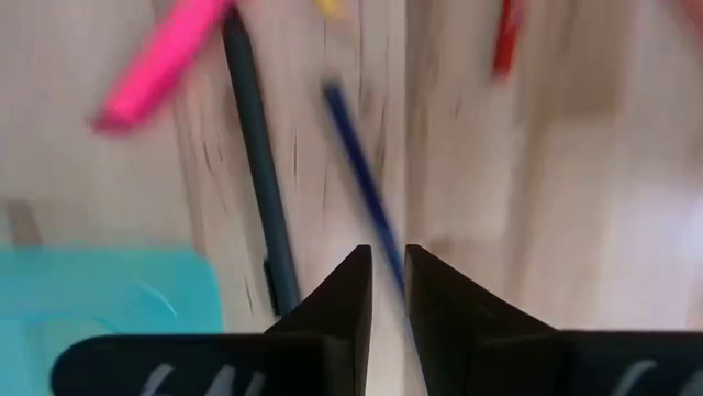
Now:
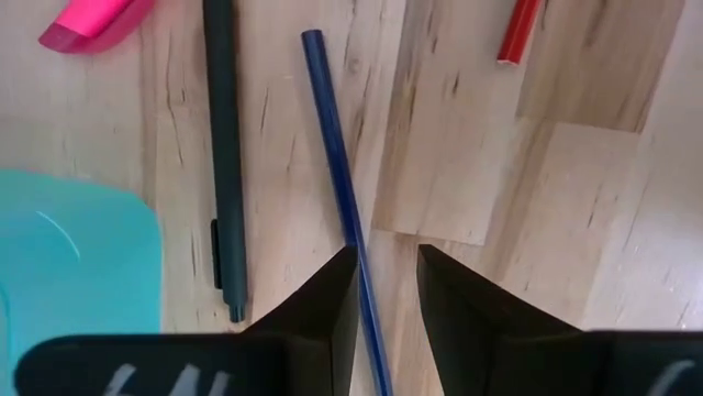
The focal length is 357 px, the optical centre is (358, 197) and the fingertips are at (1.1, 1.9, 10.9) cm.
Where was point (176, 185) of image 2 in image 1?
[224, 232]
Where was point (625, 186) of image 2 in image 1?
[615, 170]
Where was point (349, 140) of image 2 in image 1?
[374, 165]
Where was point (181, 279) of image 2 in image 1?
[241, 317]
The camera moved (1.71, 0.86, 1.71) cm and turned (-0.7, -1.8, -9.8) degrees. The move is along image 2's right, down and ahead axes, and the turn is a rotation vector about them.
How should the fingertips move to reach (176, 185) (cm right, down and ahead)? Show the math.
In image 1: (224, 232)
Lens distortion: small
With the camera's turn undone = (224, 232) rotated by (0.7, 1.8, 9.8) degrees = (233, 205)
Shift in x = 233 - 176 = 57 px
Pixels from centre = 233 - 358 = -125 px
Depth = (focal length · move right - pixels from centre · move ahead) / shift = (357 · 1.71 - (-125) · 1.71) / 57 = (610.47 - (-213.75)) / 57 = 824.22 / 57 = 14.5 cm
Right of the camera = (x - centre x) · depth / focal length = (176 - 358) · 14.5 / 357 = -7.4 cm
Down from the camera = (y - centre y) · depth / focal length = (185 - 197) · 14.5 / 357 = -0.5 cm
From the fingertips = (right, down, depth) - fingertips = (-7.4, -0.5, 14.5) - (1.1, 1.9, 10.9) = (-8.5, -2.4, 3.6) cm
Would the fingertips close on that exact spot? no
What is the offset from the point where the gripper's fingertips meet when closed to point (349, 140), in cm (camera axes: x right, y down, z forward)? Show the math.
In image 1: (374, 165)
Lens distortion: small
With the camera's turn undone = (374, 165) rotated by (0.7, 1.8, 9.8) degrees = (391, 165)
Shift in x = 391 - 349 = 42 px
Pixels from centre = 391 - 358 = 33 px
Depth = (focal length · move right - pixels from centre · move ahead) / shift = (357 · 1.71 - 33 · 1.71) / 42 = (610.47 - 56.43) / 42 = 554.04 / 42 = 13.2 cm
Right of the camera = (x - centre x) · depth / focal length = (349 - 358) · 13.2 / 357 = -0.3 cm
Down from the camera = (y - centre y) · depth / focal length = (140 - 197) · 13.2 / 357 = -2.1 cm
From the fingertips = (right, down, depth) - fingertips = (-0.3, -2.1, 13.2) - (1.1, 1.9, 10.9) = (-1.4, -4.0, 2.3) cm
Would the fingertips close on that exact spot? no
